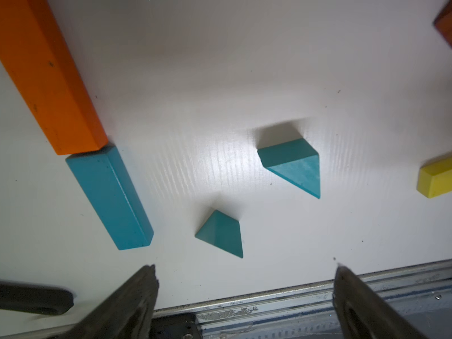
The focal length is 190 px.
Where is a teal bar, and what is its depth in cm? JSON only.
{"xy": [109, 196], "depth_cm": 14.8}
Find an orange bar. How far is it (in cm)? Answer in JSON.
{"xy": [41, 73], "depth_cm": 10.7}
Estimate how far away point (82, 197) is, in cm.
16.2
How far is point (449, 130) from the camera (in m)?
0.170
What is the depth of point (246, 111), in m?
0.142
